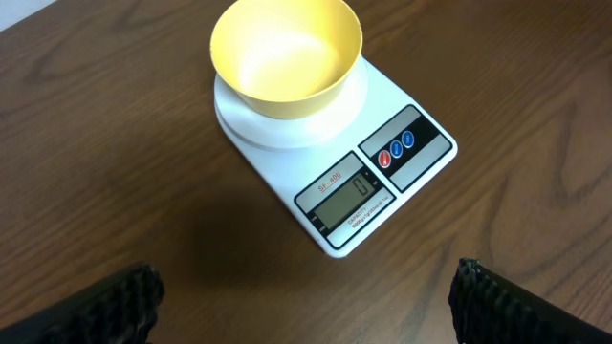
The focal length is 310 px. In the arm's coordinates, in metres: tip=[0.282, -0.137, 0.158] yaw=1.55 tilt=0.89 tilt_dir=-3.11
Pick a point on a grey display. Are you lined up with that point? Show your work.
Grey display: at (356, 190)
Where the gripper would land if lowered vertically: (318, 302)
Gap right in the image ≈ 0.031 m
Gap up in the image ≈ 0.086 m
Image right, in the arm's axes = (cos(yaw), sin(yaw)) = (cos(1.55), sin(1.55)) = (0.021, 1.000)
Image up, in the arm's axes = (-sin(yaw), cos(yaw)) = (-1.000, 0.021)
Move = gap right × image right + gap up × image up = 0.031 × (0.021, 1.000) + 0.086 × (-1.000, 0.021) = (-0.085, 0.033) m
Goal = tip + move = (0.282, -0.137) + (-0.085, 0.033) = (0.197, -0.104) m
Distance to move = √((-0.085)² + 0.033²) = 0.091 m
Lined up (within 0.02 m)? 0.091 ≥ 0.02, so no
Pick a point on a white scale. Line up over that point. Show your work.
White scale: at (345, 161)
Where the gripper would land if lowered vertically: (318, 302)
Gap right in the image ≈ 0.024 m
Gap up in the image ≈ 0.112 m
Image right, in the arm's axes = (cos(yaw), sin(yaw)) = (cos(1.55), sin(1.55)) = (0.021, 1.000)
Image up, in the arm's axes = (-sin(yaw), cos(yaw)) = (-1.000, 0.021)
Move = gap right × image right + gap up × image up = 0.024 × (0.021, 1.000) + 0.112 × (-1.000, 0.021) = (-0.111, 0.026) m
Goal = tip + move = (0.282, -0.137) + (-0.111, 0.026) = (0.171, -0.111) m
Distance to move = √((-0.111)² + 0.026²) = 0.114 m
Lined up already (within 0.02 m)? 0.114 ≥ 0.02, so no
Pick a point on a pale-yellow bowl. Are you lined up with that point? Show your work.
Pale-yellow bowl: at (285, 42)
Where the gripper would land if lowered vertically: (318, 302)
Gap right in the image ≈ -0.030 m
Gap up in the image ≈ 0.222 m
Image right, in the arm's axes = (cos(yaw), sin(yaw)) = (cos(1.55), sin(1.55)) = (0.021, 1.000)
Image up, in the arm's axes = (-sin(yaw), cos(yaw)) = (-1.000, 0.021)
Move = gap right × image right + gap up × image up = -0.030 × (0.021, 1.000) + 0.222 × (-1.000, 0.021) = (-0.223, -0.025) m
Goal = tip + move = (0.282, -0.137) + (-0.223, -0.025) = (0.059, -0.162) m
Distance to move = √((-0.223)² + (-0.025)²) = 0.224 m
Lined up (within 0.02 m)? 0.224 ≥ 0.02, so no
